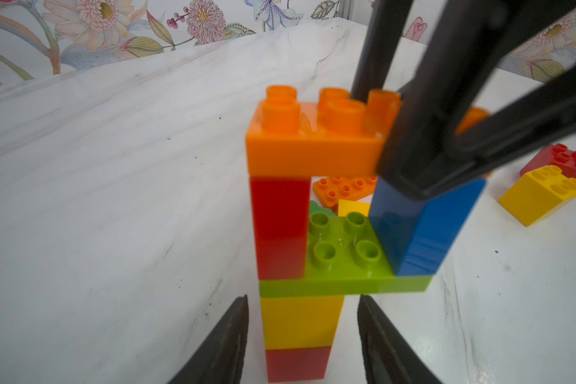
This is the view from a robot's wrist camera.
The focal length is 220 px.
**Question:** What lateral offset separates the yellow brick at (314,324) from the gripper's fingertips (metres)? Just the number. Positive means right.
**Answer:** 0.004

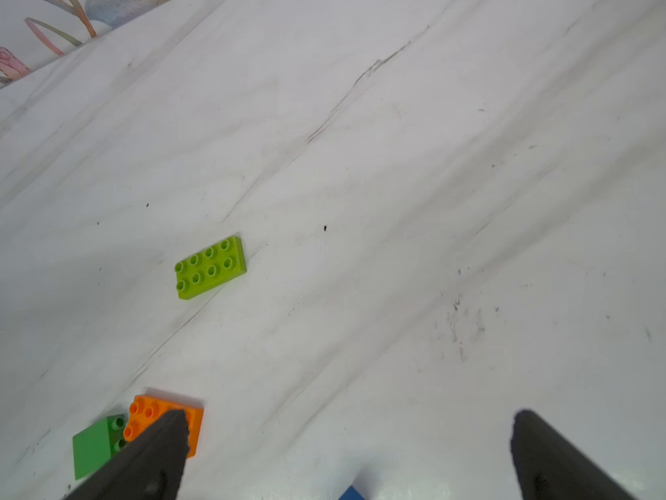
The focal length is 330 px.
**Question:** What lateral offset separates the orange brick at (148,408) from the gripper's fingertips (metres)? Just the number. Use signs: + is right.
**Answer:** -0.159

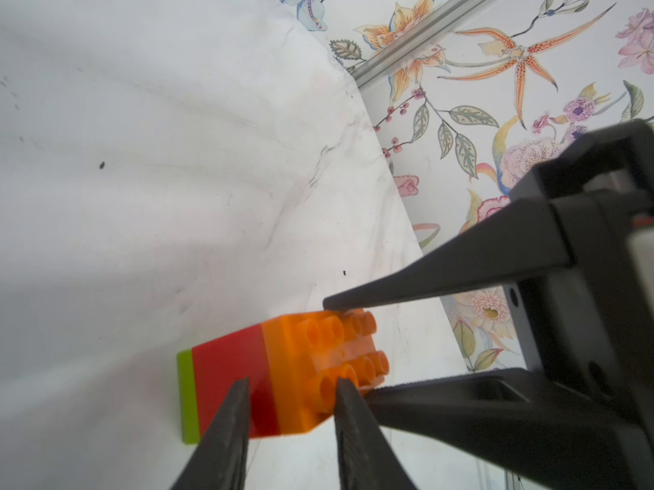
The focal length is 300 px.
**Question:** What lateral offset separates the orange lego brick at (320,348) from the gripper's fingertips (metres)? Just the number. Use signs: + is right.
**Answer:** 0.008

